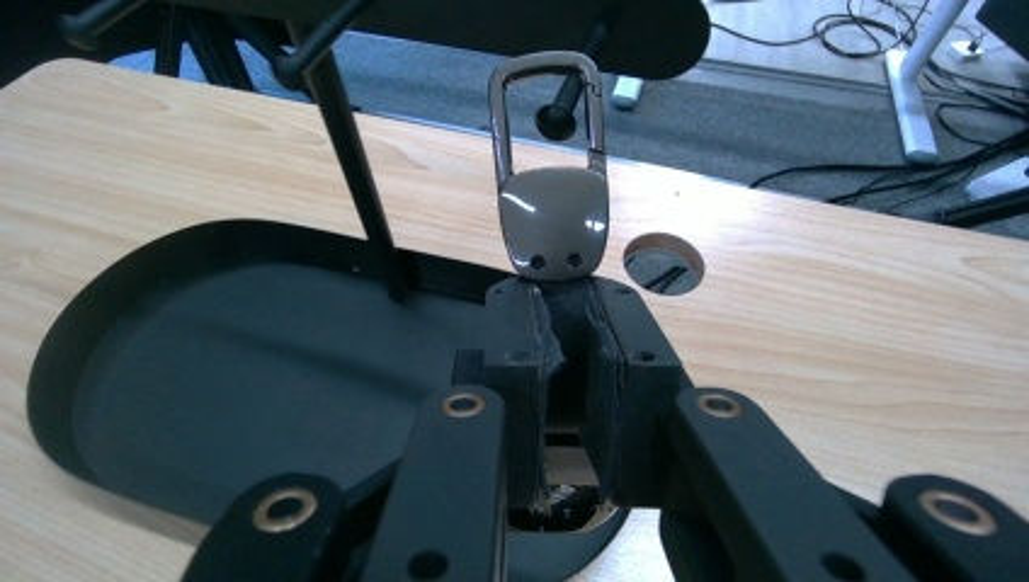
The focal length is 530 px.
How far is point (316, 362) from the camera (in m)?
0.280
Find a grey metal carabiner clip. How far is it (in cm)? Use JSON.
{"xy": [552, 202], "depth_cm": 10.8}
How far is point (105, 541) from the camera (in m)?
0.230
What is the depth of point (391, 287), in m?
0.296
